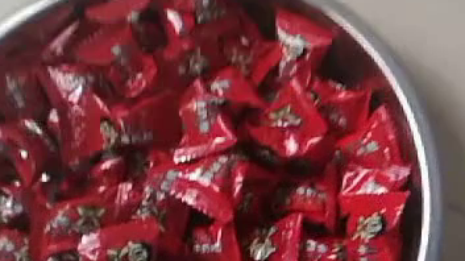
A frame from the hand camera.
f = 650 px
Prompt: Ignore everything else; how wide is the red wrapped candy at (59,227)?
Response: Approximately 18 millimetres.

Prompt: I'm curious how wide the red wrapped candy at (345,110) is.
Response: Approximately 23 millimetres.

